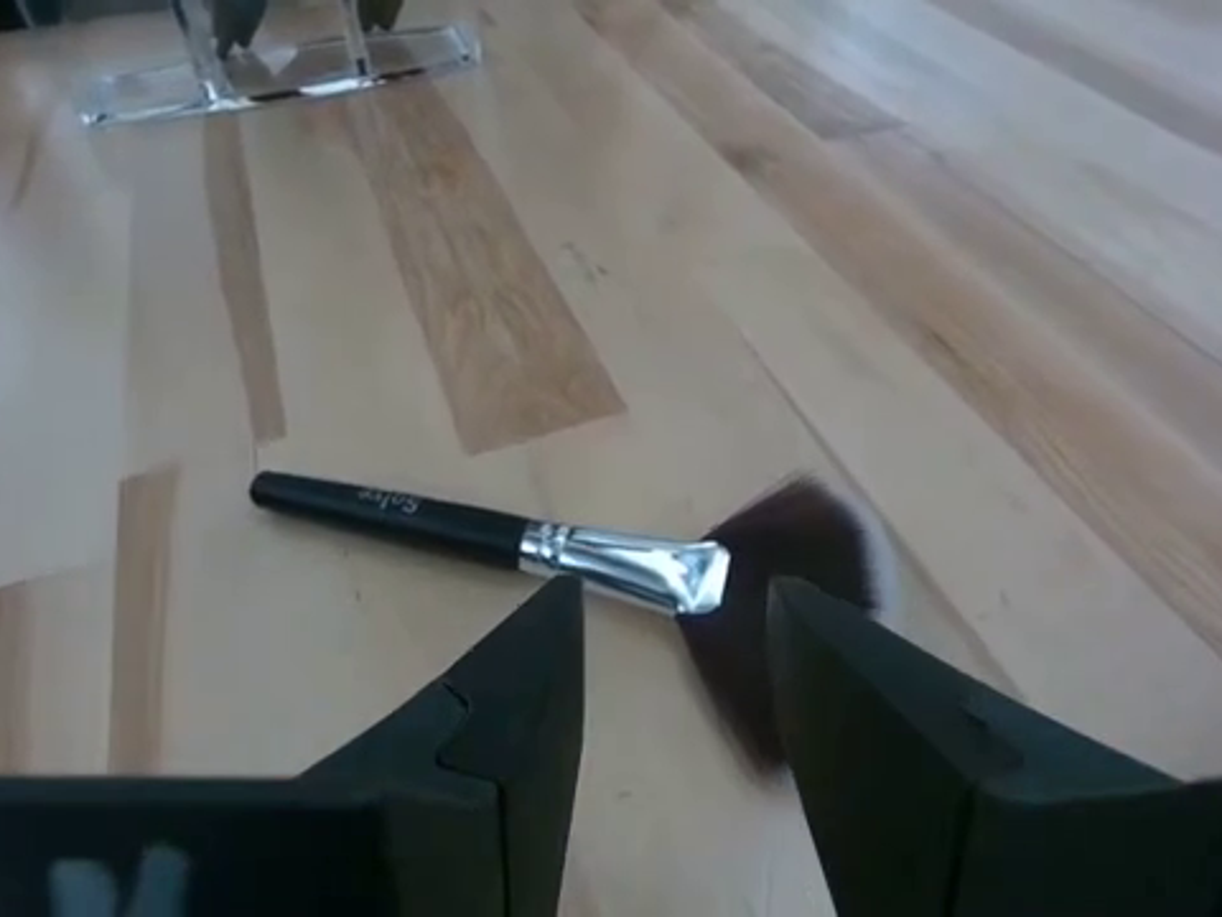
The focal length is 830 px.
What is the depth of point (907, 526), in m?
0.196
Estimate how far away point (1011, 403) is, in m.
0.224
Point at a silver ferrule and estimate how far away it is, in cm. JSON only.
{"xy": [660, 574], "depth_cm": 17.7}
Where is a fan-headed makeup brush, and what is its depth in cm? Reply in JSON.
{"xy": [803, 536], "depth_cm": 19.4}
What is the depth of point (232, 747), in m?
0.163
